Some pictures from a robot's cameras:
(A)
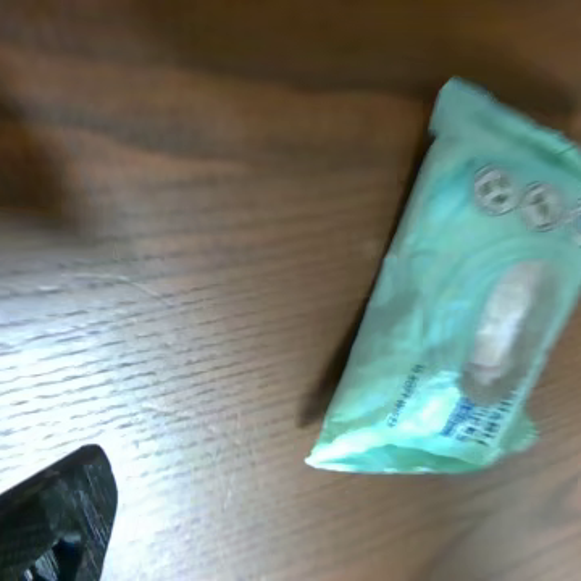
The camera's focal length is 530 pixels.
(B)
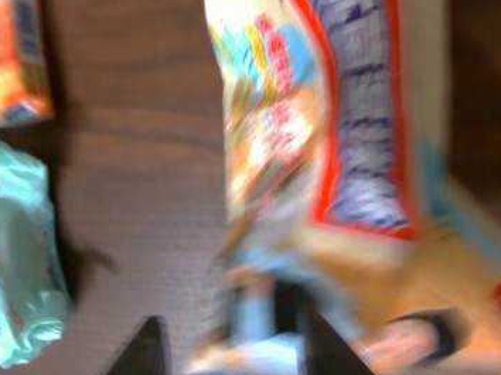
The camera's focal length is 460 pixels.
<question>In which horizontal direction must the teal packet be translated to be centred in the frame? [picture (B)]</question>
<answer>right</answer>
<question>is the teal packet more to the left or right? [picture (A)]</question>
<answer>right</answer>
